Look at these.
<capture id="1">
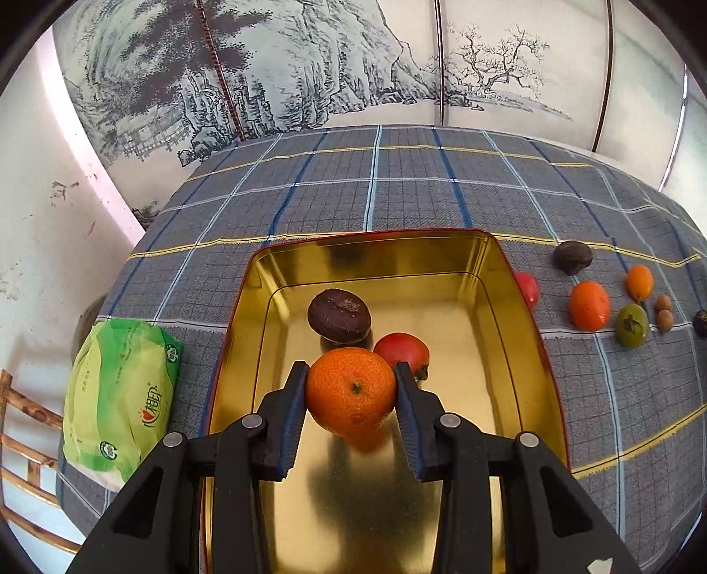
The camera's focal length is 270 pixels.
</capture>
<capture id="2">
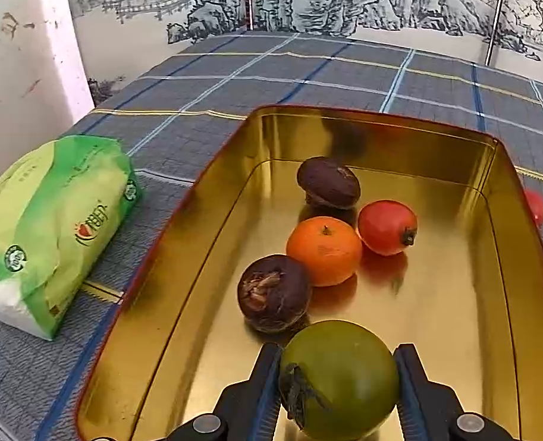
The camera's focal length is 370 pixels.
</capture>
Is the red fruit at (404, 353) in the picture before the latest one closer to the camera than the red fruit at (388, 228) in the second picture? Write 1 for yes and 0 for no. 1
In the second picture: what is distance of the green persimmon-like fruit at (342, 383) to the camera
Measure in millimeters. 85
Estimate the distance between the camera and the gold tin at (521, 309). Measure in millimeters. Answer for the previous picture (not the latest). 137
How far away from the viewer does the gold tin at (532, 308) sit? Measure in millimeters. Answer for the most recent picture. 134
